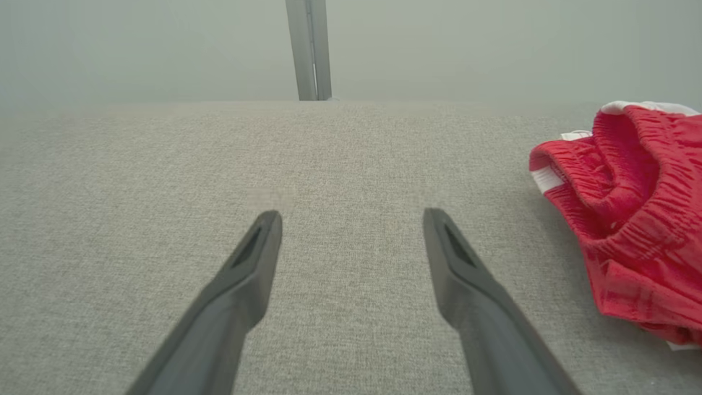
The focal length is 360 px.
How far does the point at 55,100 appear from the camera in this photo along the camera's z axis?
809 millimetres

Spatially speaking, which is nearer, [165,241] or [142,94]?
[165,241]

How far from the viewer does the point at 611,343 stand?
18.0cm

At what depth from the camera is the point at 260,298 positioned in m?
0.08

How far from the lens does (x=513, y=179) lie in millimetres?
283

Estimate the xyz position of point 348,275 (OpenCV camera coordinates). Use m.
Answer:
(-0.001, 0.046, 0.212)

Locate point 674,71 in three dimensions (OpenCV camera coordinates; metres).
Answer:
(0.614, -0.237, 0.662)

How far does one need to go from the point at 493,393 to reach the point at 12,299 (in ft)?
0.90

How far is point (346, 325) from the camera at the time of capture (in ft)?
0.62

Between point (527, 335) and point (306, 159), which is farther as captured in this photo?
point (306, 159)

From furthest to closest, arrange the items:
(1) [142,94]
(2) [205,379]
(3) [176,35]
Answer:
(1) [142,94], (3) [176,35], (2) [205,379]

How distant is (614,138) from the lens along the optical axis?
21.7cm

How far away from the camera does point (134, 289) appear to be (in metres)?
0.21

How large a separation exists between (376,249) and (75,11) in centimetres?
84.7

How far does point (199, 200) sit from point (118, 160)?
0.400 ft

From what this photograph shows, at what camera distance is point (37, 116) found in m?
0.44

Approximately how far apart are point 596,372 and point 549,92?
67.5 cm

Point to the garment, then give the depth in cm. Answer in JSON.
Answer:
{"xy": [694, 222], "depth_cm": 14.3}
